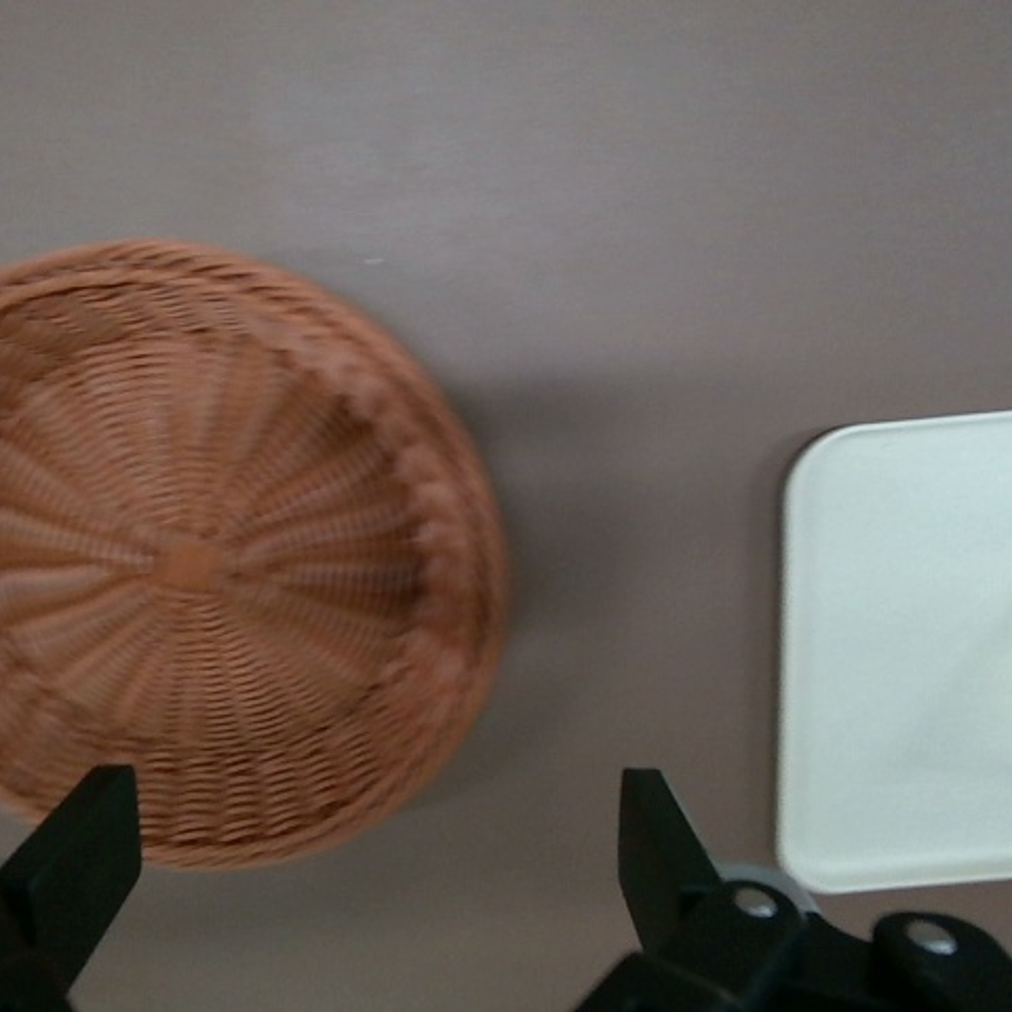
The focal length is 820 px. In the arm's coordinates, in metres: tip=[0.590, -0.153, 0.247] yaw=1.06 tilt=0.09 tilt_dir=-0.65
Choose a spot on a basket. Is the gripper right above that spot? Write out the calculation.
Basket: pixel (169, 557)
Where the gripper would land: (422, 510)
Gap right in the image ≈ -0.125 m
Gap up in the image ≈ -0.026 m
Image right, in the arm's axes = (cos(yaw), sin(yaw)) = (cos(1.06), sin(1.06)) = (0.489, 0.872)
Image up, in the arm's axes = (-sin(yaw), cos(yaw)) = (-0.872, 0.489)
Move = gap right × image right + gap up × image up = -0.125 × (0.489, 0.872) + (-0.026) × (-0.872, 0.489) = (-0.038, -0.122) m
New position = tip + move = (0.590, -0.153) + (-0.038, -0.122) = (0.552, -0.275) m
Length of the move = √((-0.038)² + (-0.122)²) = 0.128 m
Lined up (within 0.02 m)? 0.128 ≥ 0.02, so no
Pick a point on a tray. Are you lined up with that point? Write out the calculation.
Tray: pixel (928, 656)
Where the gripper would land: (422, 510)
Gap right in the image ≈ 0.261 m
Gap up in the image ≈ -0.088 m
Image right, in the arm's axes = (cos(yaw), sin(yaw)) = (cos(1.06), sin(1.06)) = (0.489, 0.872)
Image up, in the arm's axes = (-sin(yaw), cos(yaw)) = (-0.872, 0.489)
Move = gap right × image right + gap up × image up = 0.261 × (0.489, 0.872) + (-0.088) × (-0.872, 0.489) = (0.204, 0.185) m
New position = tip + move = (0.590, -0.153) + (0.204, 0.185) = (0.794, 0.032) m
Length of the move = √(0.204² + 0.185²) = 0.275 m
Lined up (within 0.02 m)? 0.275 ≥ 0.02, so no
